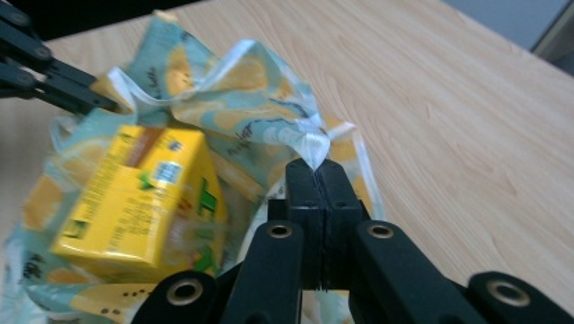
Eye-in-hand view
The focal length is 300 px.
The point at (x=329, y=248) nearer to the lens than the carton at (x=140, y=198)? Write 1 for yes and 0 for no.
1
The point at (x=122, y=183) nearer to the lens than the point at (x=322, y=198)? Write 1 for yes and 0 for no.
0
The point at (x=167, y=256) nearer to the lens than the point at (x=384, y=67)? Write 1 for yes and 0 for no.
1
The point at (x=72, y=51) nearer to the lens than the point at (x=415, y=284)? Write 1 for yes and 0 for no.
0
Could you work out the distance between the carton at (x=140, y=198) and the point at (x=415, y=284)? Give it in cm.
10.7
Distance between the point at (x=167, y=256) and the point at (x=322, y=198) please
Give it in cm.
5.6
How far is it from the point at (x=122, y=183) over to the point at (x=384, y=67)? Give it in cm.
30.3
